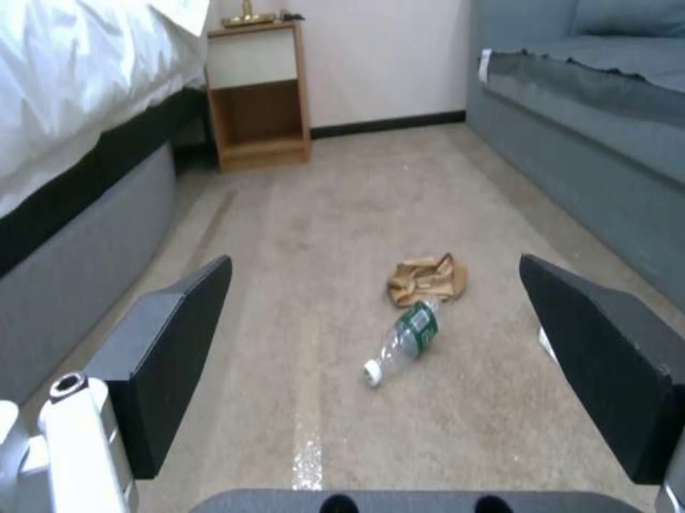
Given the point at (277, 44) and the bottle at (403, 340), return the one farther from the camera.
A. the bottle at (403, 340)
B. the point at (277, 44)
B
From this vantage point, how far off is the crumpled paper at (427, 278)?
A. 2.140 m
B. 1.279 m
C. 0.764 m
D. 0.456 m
C
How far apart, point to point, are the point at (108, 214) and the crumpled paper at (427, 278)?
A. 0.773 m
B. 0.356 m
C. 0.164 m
A
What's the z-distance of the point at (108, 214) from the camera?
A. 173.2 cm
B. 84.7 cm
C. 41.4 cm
B
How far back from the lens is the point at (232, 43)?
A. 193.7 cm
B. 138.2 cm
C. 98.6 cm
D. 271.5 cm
B
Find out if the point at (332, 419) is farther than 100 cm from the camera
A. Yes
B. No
B
